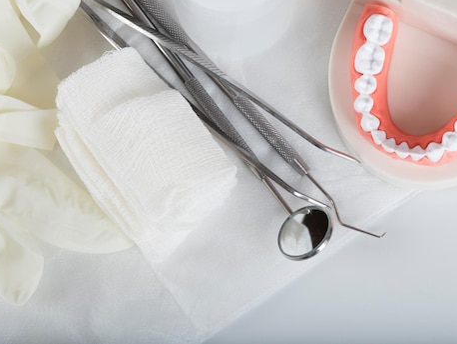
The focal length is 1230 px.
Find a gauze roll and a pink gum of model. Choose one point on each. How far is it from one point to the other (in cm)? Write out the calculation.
Gauze roll: at (142, 152), depth ≈ 45.9 cm
Pink gum of model: at (448, 127), depth ≈ 46.8 cm
Difference in the image plane ≈ 11.6 cm
Depth difference = 46.8 - 45.9 = 0.9 cm
Total distance = √(difference in the image plane² + depth difference²) = √(11.6² + 0.9²) = 11.6 cm
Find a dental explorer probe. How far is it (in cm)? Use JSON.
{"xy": [220, 77], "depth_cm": 48.8}
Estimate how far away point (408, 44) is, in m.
0.49
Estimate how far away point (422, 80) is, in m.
0.48
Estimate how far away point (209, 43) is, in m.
0.51
